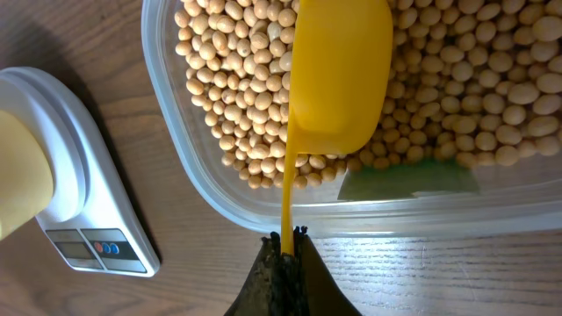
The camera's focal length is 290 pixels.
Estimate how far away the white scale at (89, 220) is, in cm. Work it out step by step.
True span ≈ 21.4 cm
Opposite edges: (18, 67), (113, 273)
Apparent span = √((113 - 18)² + (273 - 67)²) = 227 px
Depth = focal length · true span / apparent span = 290 · 21.4 / 227 = 27.3 cm
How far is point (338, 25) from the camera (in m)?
0.08
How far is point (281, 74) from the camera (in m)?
0.11
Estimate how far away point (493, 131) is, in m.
0.10
